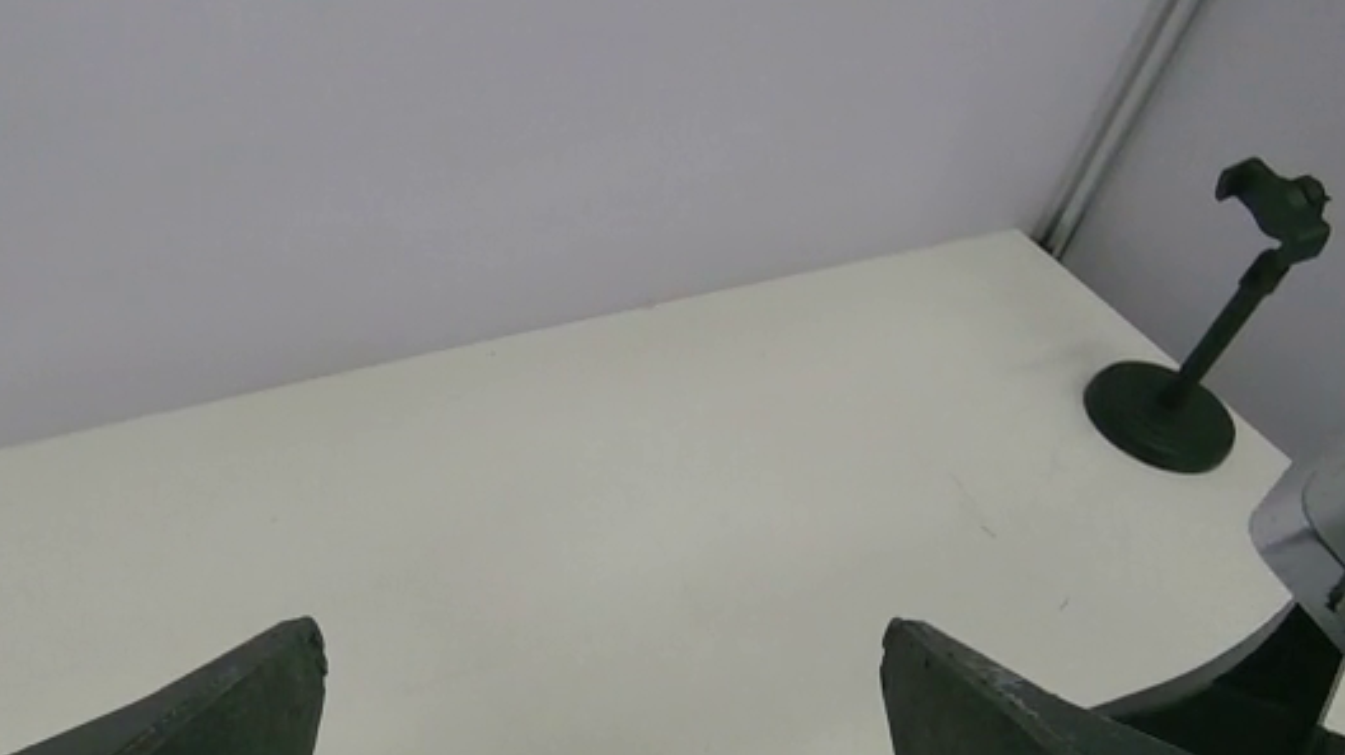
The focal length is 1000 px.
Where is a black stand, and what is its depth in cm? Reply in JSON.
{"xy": [1153, 410], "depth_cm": 75.7}
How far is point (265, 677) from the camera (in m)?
0.12
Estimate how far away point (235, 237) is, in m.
0.58
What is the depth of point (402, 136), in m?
0.58
